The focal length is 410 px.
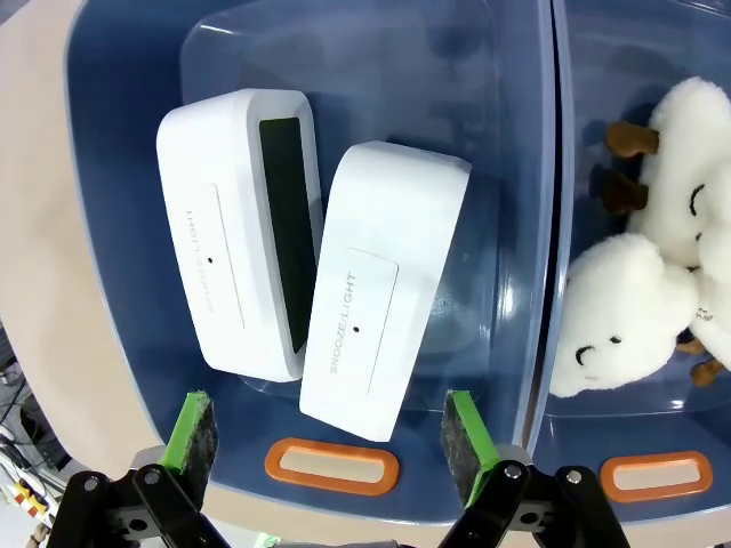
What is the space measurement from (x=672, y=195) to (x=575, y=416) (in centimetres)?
15.8

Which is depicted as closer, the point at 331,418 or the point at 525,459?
the point at 525,459

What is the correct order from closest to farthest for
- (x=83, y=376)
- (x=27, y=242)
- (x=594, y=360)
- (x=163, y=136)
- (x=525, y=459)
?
(x=525, y=459) → (x=163, y=136) → (x=594, y=360) → (x=27, y=242) → (x=83, y=376)

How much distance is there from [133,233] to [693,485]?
1.136 ft

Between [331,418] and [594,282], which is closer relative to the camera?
[594,282]

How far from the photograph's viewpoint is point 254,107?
143 millimetres

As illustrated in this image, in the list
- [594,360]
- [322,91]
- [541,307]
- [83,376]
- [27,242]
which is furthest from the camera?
[83,376]

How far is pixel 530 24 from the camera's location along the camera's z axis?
0.340 feet

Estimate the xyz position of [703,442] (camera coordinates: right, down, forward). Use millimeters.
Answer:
(217, 103, 189)

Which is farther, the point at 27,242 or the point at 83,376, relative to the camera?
the point at 83,376

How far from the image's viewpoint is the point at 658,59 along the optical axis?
0.486ft

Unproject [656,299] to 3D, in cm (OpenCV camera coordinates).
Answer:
(12.0, 0.7, 14.3)

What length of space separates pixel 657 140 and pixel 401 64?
0.125m

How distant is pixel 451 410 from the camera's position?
0.129m

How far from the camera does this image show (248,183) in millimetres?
149

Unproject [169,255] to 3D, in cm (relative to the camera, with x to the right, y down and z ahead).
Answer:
(-11.2, -1.6, 21.8)

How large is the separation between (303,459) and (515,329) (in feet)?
0.496

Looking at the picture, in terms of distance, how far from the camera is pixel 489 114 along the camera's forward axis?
0.183 m

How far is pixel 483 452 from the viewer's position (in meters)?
0.104

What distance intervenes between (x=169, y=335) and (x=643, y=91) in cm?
28.8

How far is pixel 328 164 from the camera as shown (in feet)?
0.700

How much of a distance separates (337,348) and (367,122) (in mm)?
114

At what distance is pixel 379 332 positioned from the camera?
160mm
